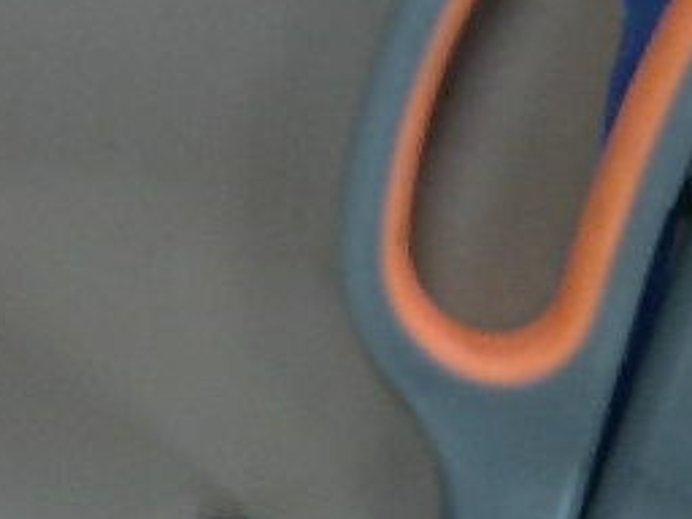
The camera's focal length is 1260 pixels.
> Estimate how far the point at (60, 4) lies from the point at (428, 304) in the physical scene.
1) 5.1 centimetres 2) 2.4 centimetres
1) 5.1 centimetres
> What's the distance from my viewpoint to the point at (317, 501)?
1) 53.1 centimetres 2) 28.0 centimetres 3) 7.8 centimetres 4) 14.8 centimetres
4) 14.8 centimetres
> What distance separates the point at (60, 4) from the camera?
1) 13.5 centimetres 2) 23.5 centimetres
1) 13.5 centimetres
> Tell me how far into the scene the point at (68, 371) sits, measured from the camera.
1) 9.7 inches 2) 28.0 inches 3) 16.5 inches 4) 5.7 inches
4) 5.7 inches
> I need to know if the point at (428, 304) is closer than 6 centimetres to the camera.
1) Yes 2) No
2) No
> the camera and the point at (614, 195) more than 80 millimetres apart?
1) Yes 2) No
1) Yes
